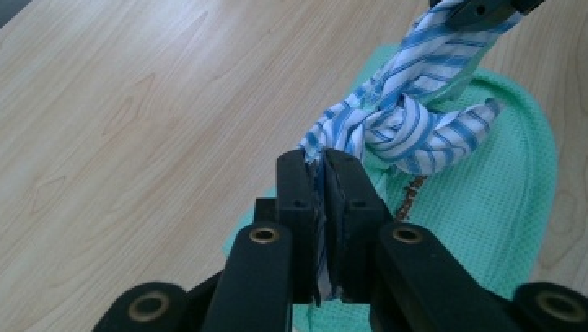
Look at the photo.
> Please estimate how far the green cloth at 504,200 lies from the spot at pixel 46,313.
26.2 centimeters
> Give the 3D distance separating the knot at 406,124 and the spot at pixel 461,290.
6.3 centimeters
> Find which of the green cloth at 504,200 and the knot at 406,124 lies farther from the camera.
the green cloth
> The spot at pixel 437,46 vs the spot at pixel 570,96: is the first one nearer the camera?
yes
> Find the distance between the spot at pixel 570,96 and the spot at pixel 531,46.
4.2 centimeters
